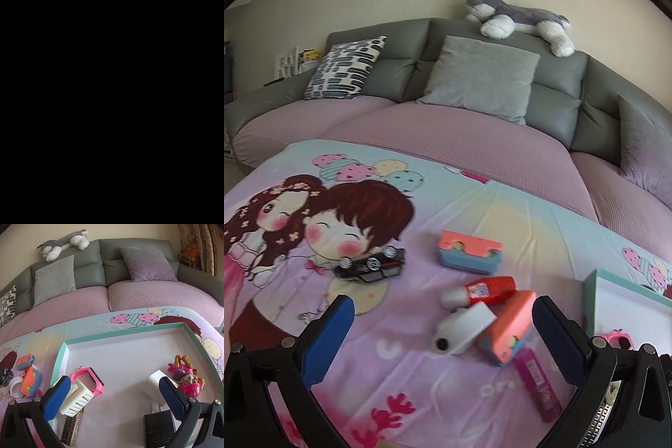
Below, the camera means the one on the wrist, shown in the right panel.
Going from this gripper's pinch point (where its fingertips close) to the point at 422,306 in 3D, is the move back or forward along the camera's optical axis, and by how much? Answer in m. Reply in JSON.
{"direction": "forward", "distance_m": 0.060}

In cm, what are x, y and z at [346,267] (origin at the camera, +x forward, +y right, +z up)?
(17.2, -9.1, -3.8)

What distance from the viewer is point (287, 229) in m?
0.217

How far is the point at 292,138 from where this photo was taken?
516mm

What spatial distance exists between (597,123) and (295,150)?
106.3 centimetres

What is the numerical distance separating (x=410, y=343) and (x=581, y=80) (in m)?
1.161

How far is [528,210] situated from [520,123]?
516 millimetres

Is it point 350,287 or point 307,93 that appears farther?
point 307,93

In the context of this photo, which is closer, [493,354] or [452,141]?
[493,354]

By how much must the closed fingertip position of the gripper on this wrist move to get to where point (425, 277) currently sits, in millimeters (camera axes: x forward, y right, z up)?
(81, -19, -11)

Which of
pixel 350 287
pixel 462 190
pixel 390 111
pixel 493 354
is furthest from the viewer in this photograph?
pixel 390 111

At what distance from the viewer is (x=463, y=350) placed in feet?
0.527

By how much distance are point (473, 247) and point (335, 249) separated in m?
0.154

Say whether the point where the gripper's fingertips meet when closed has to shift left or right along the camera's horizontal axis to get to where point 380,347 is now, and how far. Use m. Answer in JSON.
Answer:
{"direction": "left", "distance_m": 0.053}

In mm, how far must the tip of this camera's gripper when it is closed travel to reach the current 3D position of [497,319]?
67

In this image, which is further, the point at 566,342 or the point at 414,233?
the point at 414,233

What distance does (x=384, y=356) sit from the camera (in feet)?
0.485

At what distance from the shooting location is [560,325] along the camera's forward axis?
0.255 ft

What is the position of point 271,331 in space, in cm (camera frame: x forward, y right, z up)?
(13.2, -17.1, -10.1)

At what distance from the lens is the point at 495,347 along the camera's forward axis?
143 mm

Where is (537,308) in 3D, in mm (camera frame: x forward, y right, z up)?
(102, 49, -45)

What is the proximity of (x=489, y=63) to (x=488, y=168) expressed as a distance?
549 mm

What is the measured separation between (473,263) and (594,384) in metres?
0.174

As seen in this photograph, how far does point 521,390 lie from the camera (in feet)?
0.447

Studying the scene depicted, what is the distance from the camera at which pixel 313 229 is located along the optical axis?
0.225m

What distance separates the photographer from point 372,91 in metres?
0.852

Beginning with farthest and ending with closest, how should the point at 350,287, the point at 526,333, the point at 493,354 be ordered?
the point at 350,287 > the point at 526,333 > the point at 493,354
